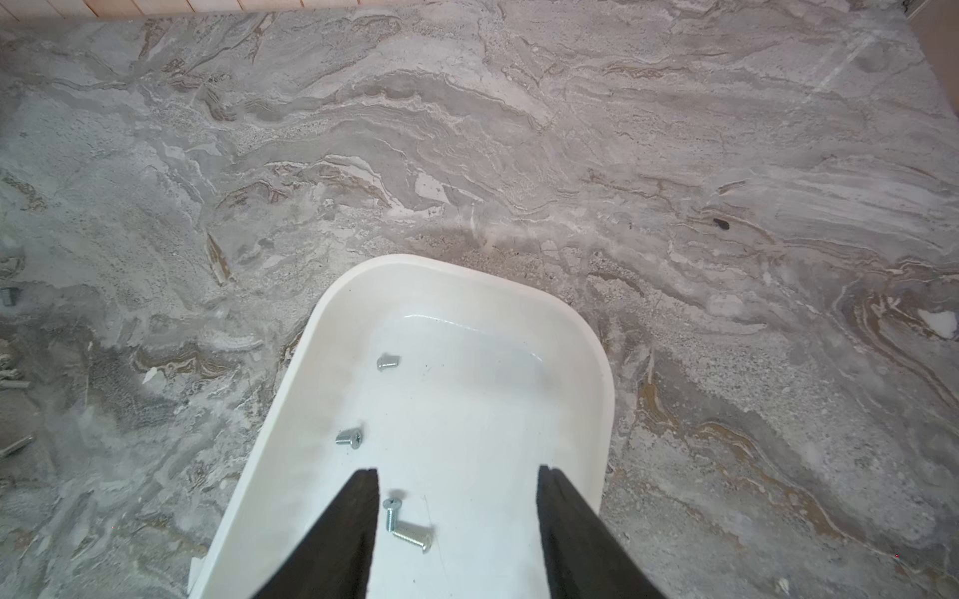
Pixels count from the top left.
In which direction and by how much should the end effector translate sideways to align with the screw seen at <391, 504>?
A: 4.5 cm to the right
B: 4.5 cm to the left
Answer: B
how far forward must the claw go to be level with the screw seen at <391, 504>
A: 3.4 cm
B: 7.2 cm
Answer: B
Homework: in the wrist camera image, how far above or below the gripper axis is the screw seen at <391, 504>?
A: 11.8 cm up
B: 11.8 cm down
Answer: B
